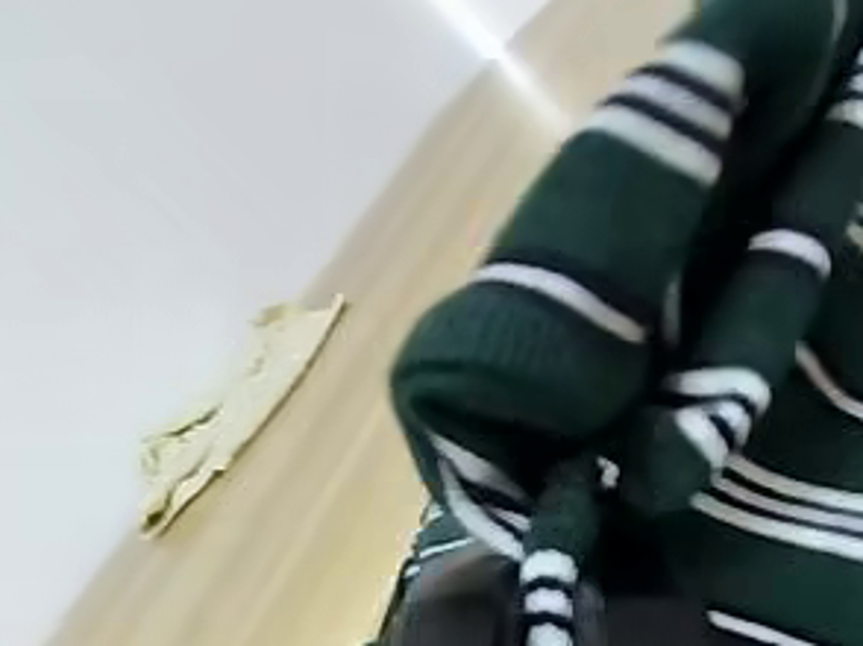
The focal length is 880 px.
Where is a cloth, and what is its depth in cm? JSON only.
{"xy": [849, 409], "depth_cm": 10.9}
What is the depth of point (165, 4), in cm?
80.4
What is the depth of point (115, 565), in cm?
68.0
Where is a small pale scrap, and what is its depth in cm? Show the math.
Pixel: (209, 433)
Edges: (143, 499), (319, 309)
Apparent size = √((319 − 143)² + (499 − 309)²) = 259 px
Actual size ≈ 21.0 cm
Depth = focal length × actual size ÷ apparent size = 880 × 21.0 ÷ 259 = 71.4 cm
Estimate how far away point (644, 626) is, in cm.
7.4
